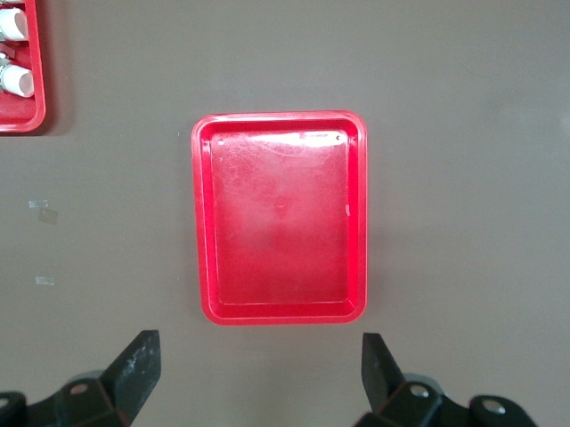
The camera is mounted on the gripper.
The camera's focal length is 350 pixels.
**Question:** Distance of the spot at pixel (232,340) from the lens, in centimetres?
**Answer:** 59.7

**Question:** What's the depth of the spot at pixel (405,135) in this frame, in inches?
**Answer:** 21.7

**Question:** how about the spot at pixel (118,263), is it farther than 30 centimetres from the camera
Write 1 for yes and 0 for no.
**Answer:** 1

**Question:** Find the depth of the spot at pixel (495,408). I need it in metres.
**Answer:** 0.094

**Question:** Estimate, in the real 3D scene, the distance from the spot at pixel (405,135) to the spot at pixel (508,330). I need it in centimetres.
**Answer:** 38.2

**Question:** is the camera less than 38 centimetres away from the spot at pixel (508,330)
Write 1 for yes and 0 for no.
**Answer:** 0

